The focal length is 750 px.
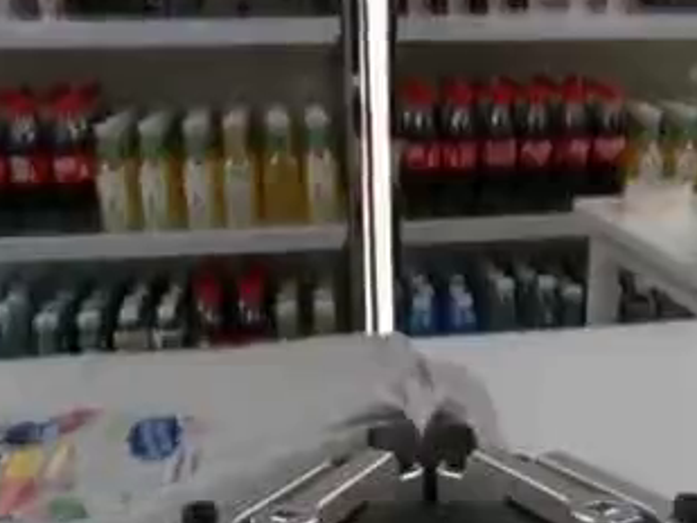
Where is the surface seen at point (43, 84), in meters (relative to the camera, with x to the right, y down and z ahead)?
(-0.633, -0.369, 1.615)

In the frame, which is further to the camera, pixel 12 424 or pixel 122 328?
pixel 122 328

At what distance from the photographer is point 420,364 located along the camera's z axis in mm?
574

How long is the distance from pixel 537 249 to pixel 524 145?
29.8 cm

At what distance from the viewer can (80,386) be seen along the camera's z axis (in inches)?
22.31

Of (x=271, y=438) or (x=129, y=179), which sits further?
(x=129, y=179)

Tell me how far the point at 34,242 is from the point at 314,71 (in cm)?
69.8

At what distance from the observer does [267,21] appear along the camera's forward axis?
1.287m

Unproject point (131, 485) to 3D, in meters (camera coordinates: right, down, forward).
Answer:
(-0.123, 0.128, 0.431)

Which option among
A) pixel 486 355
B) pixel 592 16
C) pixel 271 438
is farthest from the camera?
pixel 592 16

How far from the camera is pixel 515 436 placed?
1.531 feet

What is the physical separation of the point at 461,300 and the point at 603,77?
0.659 meters

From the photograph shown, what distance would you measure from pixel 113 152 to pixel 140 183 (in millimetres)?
70

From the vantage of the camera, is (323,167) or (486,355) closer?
(486,355)

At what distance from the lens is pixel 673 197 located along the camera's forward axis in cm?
109.4

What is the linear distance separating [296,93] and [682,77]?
894 mm

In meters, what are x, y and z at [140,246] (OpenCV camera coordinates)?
(-0.361, -0.025, 1.339)

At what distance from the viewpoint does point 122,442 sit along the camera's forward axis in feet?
1.572

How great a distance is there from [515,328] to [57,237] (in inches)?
33.60

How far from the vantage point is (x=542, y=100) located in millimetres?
1374

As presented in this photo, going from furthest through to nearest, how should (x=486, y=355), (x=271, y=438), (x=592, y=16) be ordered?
1. (x=592, y=16)
2. (x=486, y=355)
3. (x=271, y=438)

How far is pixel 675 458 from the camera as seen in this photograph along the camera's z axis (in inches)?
16.94

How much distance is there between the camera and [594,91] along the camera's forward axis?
1426 mm
